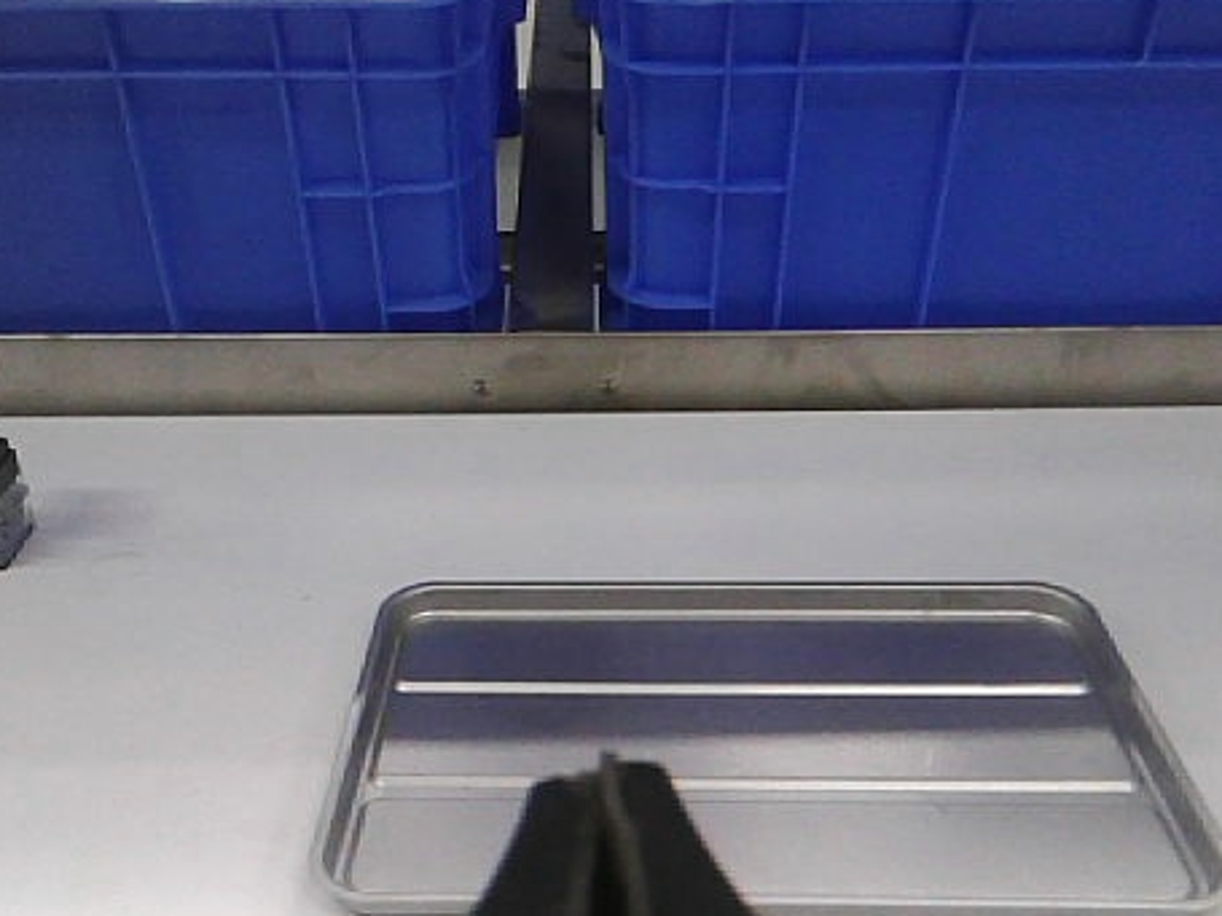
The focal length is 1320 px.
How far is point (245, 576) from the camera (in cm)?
48.3
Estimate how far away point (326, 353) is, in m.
0.59
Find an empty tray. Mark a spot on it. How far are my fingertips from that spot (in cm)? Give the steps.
Where the fingertips would meet: pixel (611, 872), depth: about 11.7 cm
Empty tray: pixel (774, 748), depth: about 39.3 cm
Ahead = object depth - fingertip depth = 39.3 - 11.7 = 27.6 cm
Right of the fingertips: about 5.6 cm
Down from the fingertips: about 3.9 cm
Total distance = sqrt(ahead^2 + right^2 + down^2) = sqrt(27.6^2 + 5.6^2 + 3.9^2) = 28.4 cm
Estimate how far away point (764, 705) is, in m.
0.41
